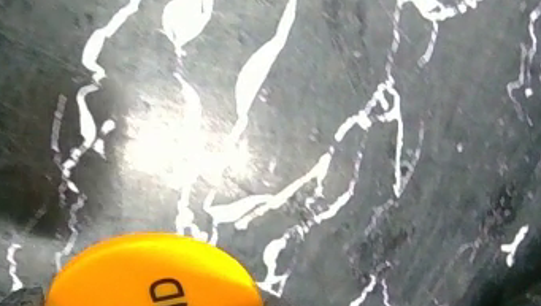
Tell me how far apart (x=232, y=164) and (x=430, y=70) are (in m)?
0.070

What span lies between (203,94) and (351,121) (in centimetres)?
5.1

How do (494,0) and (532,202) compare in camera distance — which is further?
(532,202)

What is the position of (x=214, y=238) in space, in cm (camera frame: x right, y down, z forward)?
(-1.8, 2.7, 21.7)

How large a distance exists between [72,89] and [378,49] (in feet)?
0.308

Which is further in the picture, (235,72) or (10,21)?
(235,72)

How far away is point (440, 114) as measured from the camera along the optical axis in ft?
0.782

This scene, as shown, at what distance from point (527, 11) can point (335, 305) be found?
11.4 centimetres

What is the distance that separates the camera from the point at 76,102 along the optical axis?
184mm

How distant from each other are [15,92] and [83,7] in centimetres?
2.9

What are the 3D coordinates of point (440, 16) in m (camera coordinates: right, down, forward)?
(0.050, -0.041, 0.225)

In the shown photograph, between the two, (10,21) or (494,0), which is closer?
(10,21)

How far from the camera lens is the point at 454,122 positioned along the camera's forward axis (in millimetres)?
242

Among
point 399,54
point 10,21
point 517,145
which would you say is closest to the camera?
point 10,21

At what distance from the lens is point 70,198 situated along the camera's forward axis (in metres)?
0.192

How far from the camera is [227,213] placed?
0.216 m

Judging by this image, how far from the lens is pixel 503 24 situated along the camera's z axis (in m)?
0.237

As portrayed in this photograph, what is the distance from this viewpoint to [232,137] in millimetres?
208

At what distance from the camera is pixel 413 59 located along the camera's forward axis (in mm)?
226

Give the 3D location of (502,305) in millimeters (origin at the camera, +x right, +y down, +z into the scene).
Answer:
(90, 61, 283)

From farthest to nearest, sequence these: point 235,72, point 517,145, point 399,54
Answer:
point 517,145 → point 399,54 → point 235,72

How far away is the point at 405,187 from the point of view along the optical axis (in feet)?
0.796

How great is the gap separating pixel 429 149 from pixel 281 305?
12.3 centimetres
